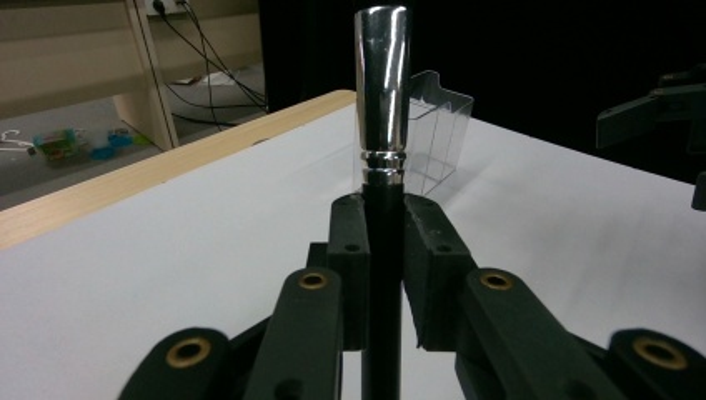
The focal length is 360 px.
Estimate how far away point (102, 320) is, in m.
0.24
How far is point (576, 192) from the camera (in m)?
0.39
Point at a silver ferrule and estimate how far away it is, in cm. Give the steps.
Position in the image: (380, 20)
Endpoints: (358, 95), (407, 95)
Size in pixels = 407 - 358 = 49 px
Physical size ≈ 1.1 cm
Depth = focal length · physical size / size in pixels = 360 · 1.1 / 49 = 8.1 cm
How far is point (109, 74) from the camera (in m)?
1.33
